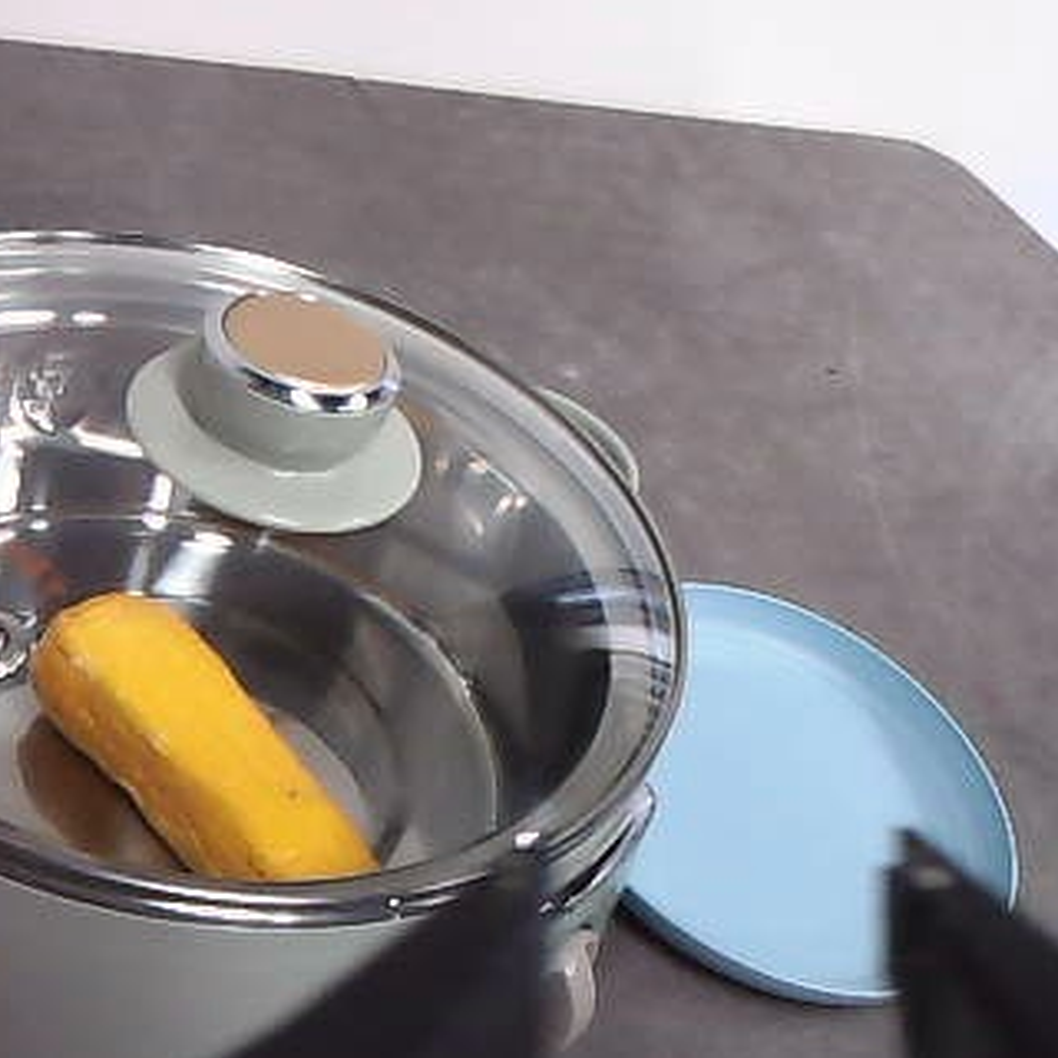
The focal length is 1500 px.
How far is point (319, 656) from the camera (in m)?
0.473
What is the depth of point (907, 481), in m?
0.814
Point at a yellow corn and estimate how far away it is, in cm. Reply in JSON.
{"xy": [137, 689], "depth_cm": 39.4}
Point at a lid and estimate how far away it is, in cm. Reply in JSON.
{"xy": [467, 656], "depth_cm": 47.9}
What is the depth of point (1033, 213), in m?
1.407
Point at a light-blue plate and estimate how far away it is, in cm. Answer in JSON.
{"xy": [811, 748], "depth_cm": 61.0}
